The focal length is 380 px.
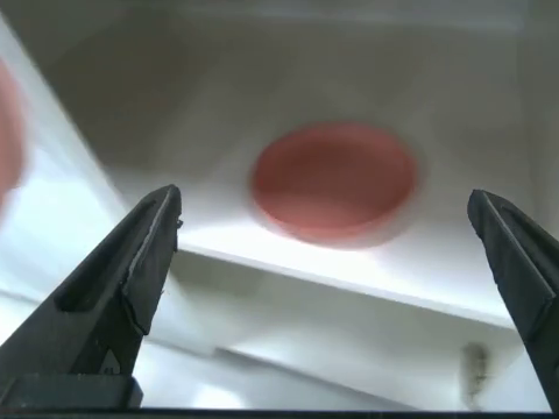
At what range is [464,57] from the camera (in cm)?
58.1

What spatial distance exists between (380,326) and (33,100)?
1.746 ft

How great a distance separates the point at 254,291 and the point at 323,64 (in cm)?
39.4

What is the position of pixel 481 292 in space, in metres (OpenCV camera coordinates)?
(0.176, 0.072, 0.324)

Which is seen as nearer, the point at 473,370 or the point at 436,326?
the point at 473,370

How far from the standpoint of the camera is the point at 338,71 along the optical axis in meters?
0.59

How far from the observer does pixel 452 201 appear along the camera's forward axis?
398mm

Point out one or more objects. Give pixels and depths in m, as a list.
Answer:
- red bowl [333,179]: 0.402 m

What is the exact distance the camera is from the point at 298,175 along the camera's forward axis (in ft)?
1.36

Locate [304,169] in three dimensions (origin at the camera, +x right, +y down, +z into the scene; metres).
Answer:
(0.028, -0.043, 0.416)

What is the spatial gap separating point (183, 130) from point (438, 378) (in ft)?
1.64

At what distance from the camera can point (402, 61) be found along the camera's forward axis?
23.26 inches

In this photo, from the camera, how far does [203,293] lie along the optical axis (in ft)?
2.24

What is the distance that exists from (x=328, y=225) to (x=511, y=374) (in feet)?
0.69

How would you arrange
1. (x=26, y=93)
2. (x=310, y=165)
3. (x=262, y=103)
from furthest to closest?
1. (x=262, y=103)
2. (x=310, y=165)
3. (x=26, y=93)

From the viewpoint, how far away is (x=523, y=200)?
38.4cm

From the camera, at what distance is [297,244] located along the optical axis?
38.2 cm

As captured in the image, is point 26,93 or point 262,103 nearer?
point 26,93
